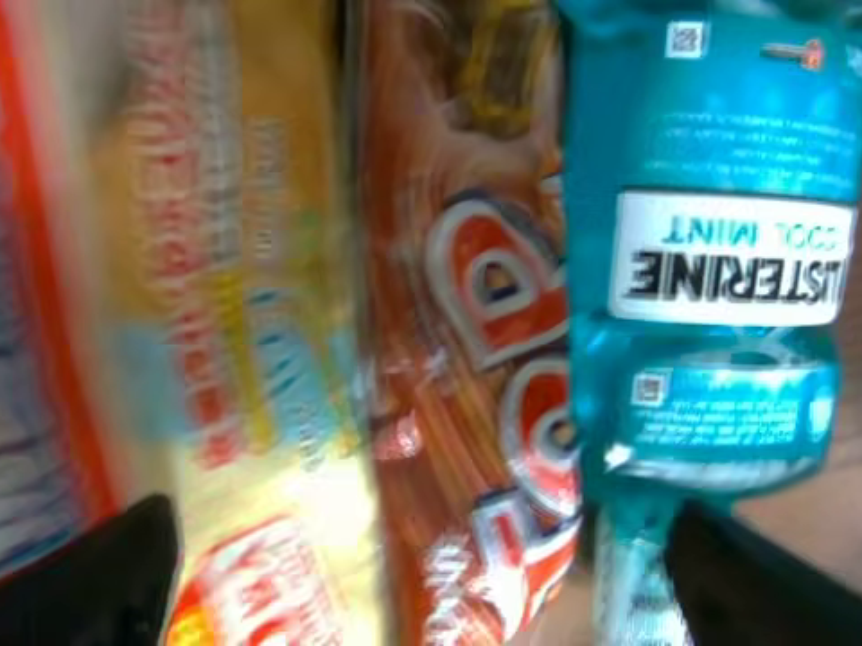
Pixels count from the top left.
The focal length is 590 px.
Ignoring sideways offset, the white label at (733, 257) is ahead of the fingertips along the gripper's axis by 3.0 centimeters.
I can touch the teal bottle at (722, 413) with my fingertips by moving 5.9 centimeters right, 0.8 centimeters up and 2.1 centimeters forward.
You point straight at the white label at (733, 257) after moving 5.9 centimeters right and 3.6 centimeters up.
